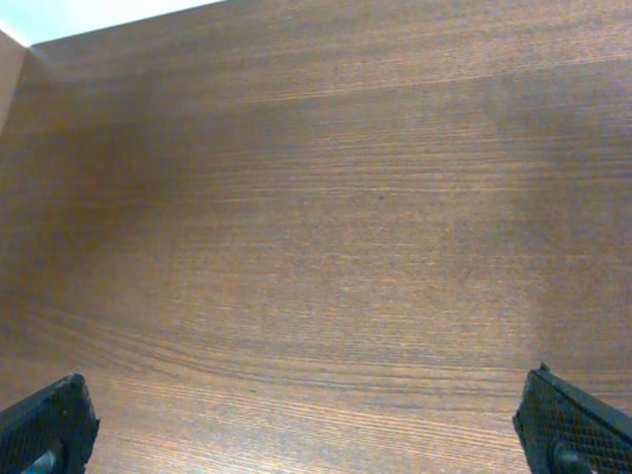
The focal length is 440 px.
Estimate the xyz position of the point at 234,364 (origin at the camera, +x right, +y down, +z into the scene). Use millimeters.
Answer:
(-71, 111, 383)

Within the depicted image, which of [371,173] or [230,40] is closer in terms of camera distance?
[371,173]

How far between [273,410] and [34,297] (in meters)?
0.32

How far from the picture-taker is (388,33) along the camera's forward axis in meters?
0.43

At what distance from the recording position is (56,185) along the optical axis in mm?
527

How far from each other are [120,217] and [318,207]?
228 millimetres

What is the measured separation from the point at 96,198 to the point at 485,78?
42.3 cm

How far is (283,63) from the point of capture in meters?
0.46

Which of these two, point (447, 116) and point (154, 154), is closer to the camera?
point (447, 116)

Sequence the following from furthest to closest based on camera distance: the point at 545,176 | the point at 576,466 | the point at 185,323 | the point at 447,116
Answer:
the point at 185,323, the point at 447,116, the point at 545,176, the point at 576,466

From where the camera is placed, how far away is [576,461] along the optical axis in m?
0.08

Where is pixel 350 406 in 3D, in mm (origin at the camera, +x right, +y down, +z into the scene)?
(27, 131, 340)

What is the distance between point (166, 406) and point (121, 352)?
0.249ft

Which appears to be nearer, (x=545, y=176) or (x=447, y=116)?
(x=545, y=176)

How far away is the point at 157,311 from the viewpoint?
0.43 m

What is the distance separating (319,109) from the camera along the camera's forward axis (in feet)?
1.41

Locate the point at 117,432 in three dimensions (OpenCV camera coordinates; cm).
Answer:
(-18.4, 18.1, 40.3)

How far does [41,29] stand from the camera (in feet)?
1.95

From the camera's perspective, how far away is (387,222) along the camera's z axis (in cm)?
37.4

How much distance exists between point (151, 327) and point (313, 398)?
177mm

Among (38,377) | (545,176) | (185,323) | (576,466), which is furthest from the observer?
(38,377)

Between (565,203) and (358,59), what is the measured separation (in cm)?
23.0

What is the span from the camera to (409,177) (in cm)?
37.9
